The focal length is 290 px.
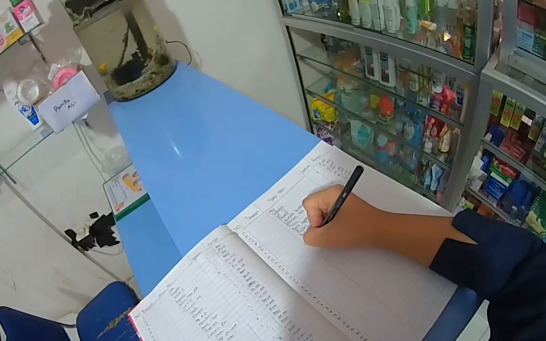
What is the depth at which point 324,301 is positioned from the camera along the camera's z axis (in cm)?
30.8

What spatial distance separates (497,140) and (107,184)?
1547mm

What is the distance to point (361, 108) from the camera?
4.990 feet

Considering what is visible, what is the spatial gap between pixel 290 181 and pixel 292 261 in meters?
0.132

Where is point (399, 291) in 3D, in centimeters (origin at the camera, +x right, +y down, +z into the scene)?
(15.0, 14.0, 29.4)

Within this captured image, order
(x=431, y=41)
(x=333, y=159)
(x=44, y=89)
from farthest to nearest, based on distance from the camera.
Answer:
1. (x=431, y=41)
2. (x=44, y=89)
3. (x=333, y=159)

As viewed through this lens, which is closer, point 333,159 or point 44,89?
point 333,159

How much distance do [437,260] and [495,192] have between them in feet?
2.751

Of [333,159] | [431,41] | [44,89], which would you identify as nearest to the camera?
[333,159]

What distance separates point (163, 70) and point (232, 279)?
2.430 ft

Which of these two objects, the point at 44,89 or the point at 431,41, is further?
the point at 431,41

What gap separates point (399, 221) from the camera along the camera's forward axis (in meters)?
0.295

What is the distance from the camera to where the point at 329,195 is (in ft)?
1.100

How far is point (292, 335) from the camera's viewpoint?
27.8 cm

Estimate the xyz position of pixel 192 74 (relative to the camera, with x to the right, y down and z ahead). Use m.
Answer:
(-0.271, -0.329, 0.932)

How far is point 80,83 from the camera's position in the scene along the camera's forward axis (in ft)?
2.277

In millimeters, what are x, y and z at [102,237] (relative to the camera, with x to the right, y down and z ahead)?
(-899, 379, 1343)

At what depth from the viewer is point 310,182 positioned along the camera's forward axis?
435 mm

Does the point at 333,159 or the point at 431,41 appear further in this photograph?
the point at 431,41

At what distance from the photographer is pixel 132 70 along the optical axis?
0.867 m

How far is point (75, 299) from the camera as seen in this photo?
143.2 cm

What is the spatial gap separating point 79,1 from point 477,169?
1440mm

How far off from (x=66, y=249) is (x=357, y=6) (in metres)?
1.792
